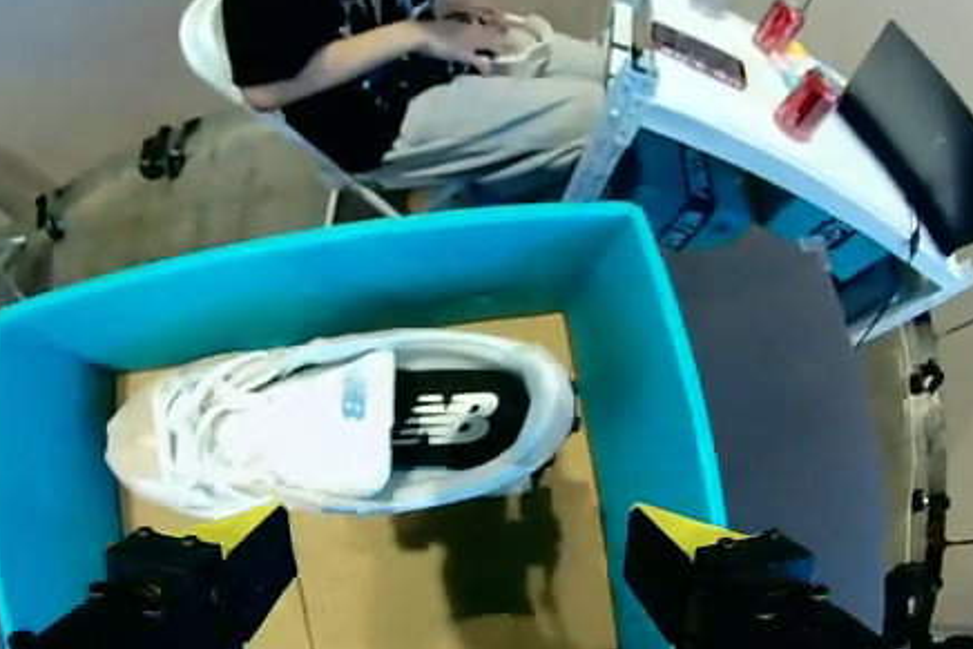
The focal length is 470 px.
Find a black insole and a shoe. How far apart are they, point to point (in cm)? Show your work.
Black insole: pixel (456, 415), depth ≈ 26.8 cm
Shoe: pixel (387, 422), depth ≈ 20.1 cm
Gap in the image plane ≈ 3.1 cm
Depth gap = 26.8 - 20.1 = 6.7 cm
Straight-line distance = √(gap in the image plane² + depth gap²) = √(3.1² + 6.7²) = 7.4 cm
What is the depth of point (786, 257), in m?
0.39
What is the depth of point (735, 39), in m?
0.58
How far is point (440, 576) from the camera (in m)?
0.28
